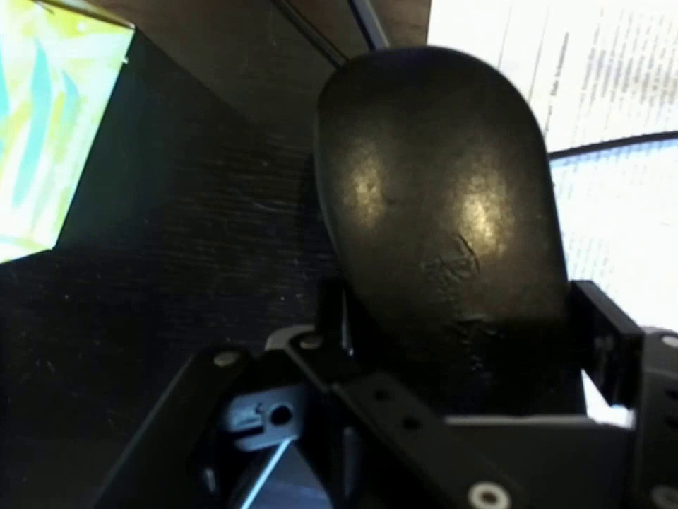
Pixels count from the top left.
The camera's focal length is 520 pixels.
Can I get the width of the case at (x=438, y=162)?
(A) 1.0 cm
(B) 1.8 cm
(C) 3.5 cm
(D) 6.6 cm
D
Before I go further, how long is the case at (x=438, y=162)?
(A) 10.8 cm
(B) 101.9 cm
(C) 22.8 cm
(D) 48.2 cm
A
